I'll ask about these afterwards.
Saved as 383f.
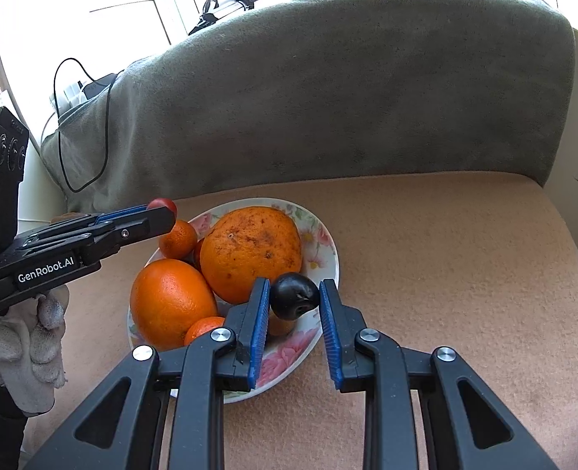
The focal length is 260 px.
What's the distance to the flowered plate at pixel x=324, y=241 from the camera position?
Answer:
7.1 inches
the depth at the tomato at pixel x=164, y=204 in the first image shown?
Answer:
6.7 inches
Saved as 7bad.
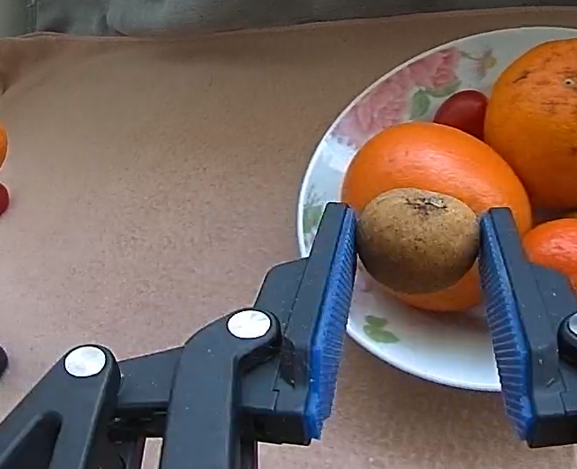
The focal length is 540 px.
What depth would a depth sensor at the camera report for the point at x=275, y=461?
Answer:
7.9 inches
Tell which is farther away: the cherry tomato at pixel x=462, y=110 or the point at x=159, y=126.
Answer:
The point at x=159, y=126
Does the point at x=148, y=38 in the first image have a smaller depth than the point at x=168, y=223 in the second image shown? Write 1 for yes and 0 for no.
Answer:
0
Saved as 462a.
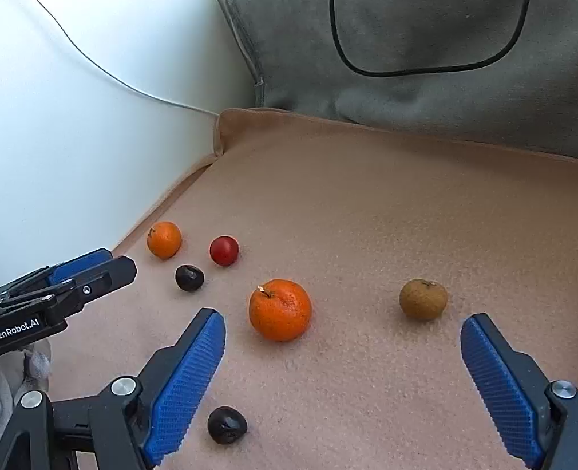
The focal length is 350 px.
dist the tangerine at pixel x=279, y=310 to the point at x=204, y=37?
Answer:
13.7 inches
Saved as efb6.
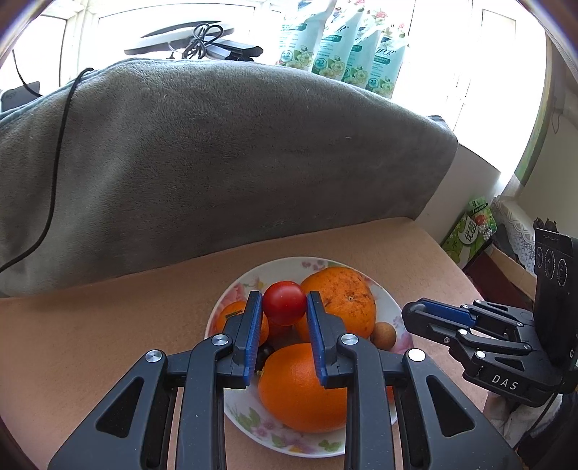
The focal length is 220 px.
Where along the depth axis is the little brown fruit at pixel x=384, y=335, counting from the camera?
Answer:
6.3 inches
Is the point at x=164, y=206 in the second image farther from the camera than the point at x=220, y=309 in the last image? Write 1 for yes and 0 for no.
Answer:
1
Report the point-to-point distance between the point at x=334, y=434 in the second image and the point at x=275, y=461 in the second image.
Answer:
1.0 inches
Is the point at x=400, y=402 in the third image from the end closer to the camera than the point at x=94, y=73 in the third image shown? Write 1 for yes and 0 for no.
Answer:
1
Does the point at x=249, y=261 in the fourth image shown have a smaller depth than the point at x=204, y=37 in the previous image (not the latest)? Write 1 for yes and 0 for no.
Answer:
1
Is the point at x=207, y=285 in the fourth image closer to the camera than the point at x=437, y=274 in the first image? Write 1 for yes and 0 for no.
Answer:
0
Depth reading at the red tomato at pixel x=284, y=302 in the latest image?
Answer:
4.4 inches
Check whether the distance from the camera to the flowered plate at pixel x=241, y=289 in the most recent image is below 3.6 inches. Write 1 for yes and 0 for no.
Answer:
0
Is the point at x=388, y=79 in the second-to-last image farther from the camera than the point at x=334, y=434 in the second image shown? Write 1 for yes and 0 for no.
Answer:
1
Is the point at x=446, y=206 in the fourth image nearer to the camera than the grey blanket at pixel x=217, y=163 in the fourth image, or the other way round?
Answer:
The grey blanket at pixel x=217, y=163 in the fourth image
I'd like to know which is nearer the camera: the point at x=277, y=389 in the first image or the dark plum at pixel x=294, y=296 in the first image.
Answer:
The dark plum at pixel x=294, y=296 in the first image
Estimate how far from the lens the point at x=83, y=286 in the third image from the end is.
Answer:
12.0 inches
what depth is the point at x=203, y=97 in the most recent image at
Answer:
4.4 inches
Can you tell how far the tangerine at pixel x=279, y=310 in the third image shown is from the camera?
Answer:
8.4 inches
